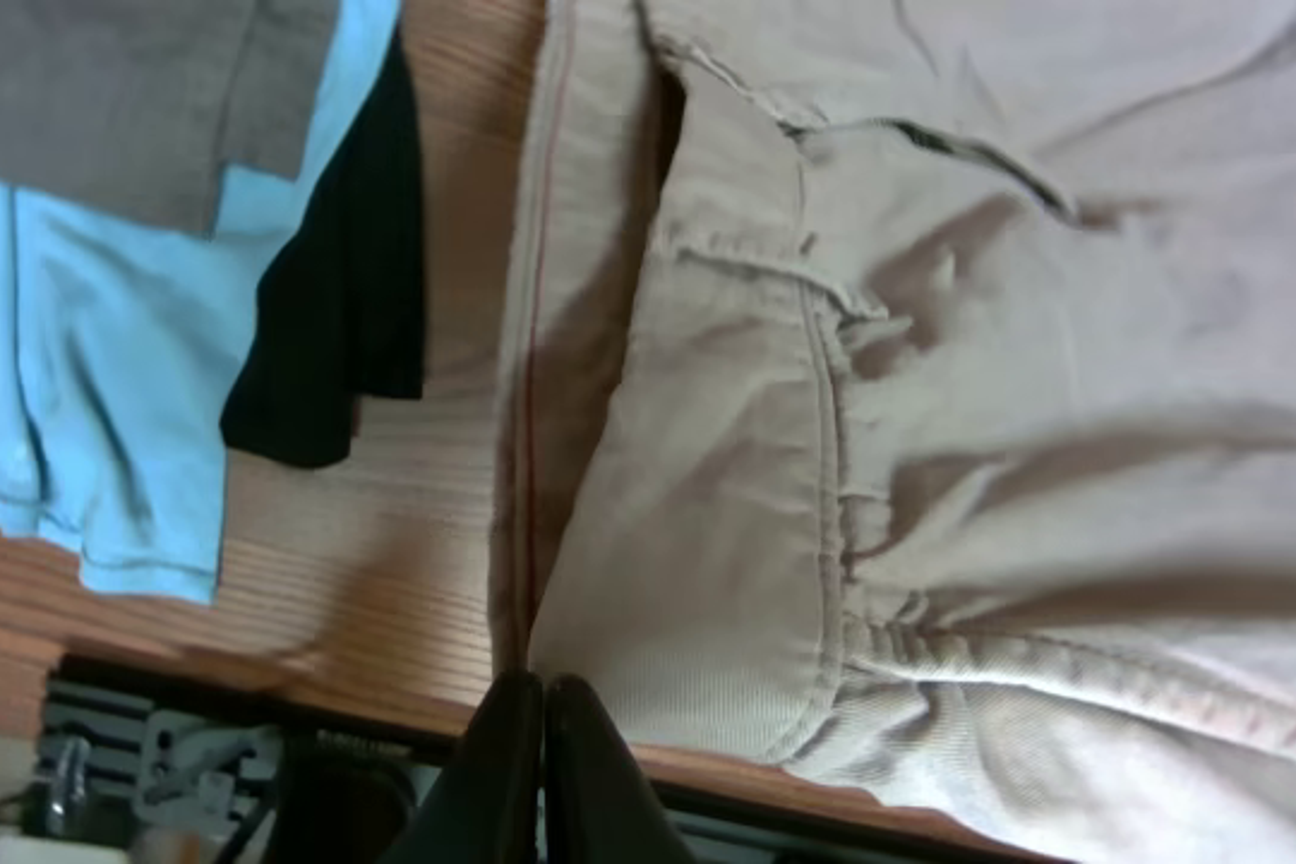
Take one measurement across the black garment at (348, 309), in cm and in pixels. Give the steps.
Actual size ≈ 15.8 cm
Edge pixels: (304, 466), (412, 87)
Size in the image = √((412 − 304)² + (466 − 87)²) = 394 px
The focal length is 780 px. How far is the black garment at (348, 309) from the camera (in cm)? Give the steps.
Distance = focal length × actual size ÷ size in the image = 780 × 15.8 ÷ 394 = 31.3 cm
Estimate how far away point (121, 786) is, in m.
0.372
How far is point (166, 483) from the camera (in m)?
0.342
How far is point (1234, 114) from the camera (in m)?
0.282
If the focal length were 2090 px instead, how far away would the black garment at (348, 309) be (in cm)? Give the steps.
Distance = focal length × actual size ÷ size in the image = 2090 × 15.8 ÷ 394 = 83.8 cm
